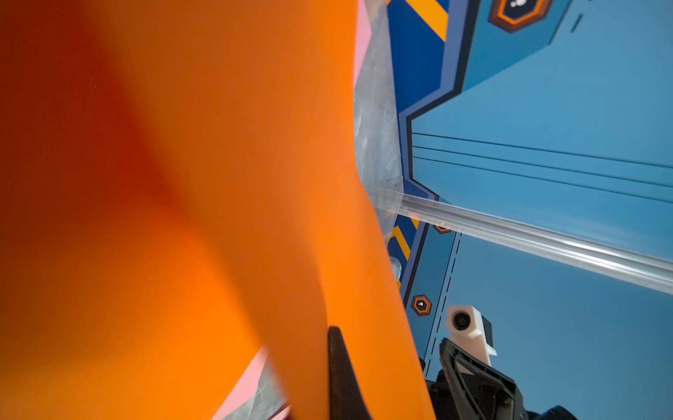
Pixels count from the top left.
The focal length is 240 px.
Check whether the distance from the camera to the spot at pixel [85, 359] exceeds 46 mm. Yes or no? yes
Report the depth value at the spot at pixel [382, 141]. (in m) 0.32 m
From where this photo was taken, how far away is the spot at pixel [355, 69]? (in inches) 8 in
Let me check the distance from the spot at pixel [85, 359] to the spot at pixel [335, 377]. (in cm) 8 cm
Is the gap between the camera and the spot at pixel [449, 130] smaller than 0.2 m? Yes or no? no
